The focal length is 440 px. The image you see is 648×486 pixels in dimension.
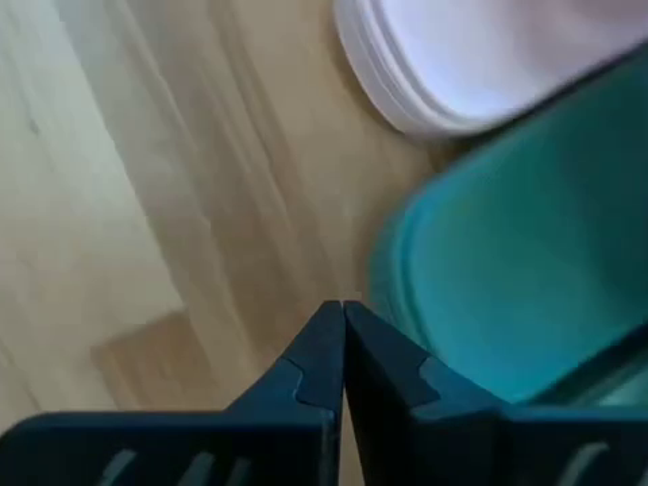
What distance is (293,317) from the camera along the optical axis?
15.1 centimetres

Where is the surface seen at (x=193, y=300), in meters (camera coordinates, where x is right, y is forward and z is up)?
(-0.043, 0.141, -0.019)

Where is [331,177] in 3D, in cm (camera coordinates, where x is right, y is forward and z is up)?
(0.2, 15.5, 2.3)

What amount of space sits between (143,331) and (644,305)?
18.4cm

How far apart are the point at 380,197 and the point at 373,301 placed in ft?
0.123

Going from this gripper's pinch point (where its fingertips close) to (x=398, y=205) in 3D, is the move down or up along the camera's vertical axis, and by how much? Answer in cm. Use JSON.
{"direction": "up", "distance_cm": 3.2}

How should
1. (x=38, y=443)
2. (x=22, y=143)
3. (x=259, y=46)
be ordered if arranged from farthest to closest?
(x=259, y=46)
(x=22, y=143)
(x=38, y=443)

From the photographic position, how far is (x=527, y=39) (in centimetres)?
15.3

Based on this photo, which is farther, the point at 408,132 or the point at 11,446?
the point at 408,132

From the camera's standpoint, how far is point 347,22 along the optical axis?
0.459 feet

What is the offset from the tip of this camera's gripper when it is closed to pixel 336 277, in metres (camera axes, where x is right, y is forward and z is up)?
(0.000, 0.046, 0.007)

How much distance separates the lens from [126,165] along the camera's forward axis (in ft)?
0.443

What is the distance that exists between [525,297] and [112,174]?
15.1 cm

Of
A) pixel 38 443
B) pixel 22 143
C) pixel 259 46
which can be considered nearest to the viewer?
pixel 38 443

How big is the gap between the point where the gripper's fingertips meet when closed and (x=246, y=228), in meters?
0.054

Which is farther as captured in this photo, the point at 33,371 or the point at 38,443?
the point at 33,371

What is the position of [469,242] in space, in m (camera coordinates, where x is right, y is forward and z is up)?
(0.051, 0.158, 0.000)

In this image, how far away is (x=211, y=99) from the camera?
0.469 ft

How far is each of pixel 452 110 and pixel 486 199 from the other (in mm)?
37

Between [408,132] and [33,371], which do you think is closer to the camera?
[33,371]

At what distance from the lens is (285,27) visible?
150 mm

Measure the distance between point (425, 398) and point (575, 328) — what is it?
0.136 m

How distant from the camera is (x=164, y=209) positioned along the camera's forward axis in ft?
0.454

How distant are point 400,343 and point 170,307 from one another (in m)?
0.086

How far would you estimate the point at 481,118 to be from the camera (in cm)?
14.4

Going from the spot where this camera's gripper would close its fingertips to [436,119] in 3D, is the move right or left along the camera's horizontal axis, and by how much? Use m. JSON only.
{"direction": "right", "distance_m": 0.031}

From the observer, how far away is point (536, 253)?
16.7cm
